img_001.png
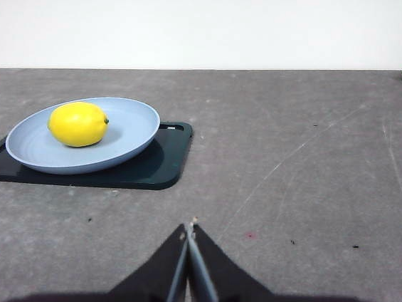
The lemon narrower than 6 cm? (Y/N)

N

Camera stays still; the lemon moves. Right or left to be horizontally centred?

Right

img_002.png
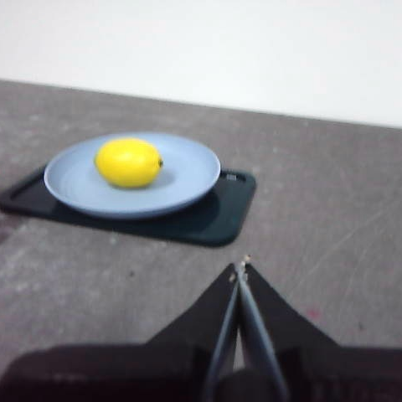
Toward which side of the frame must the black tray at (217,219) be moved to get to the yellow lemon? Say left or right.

Left

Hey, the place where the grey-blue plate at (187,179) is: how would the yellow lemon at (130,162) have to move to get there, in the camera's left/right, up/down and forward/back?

Right by 5.5 cm, down by 1.6 cm and forward by 5.3 cm

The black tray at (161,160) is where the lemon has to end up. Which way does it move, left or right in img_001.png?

Right

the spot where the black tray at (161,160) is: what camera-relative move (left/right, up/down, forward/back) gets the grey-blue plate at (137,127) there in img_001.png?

Right by 3.9 cm, down by 4.8 cm and back by 5.5 cm

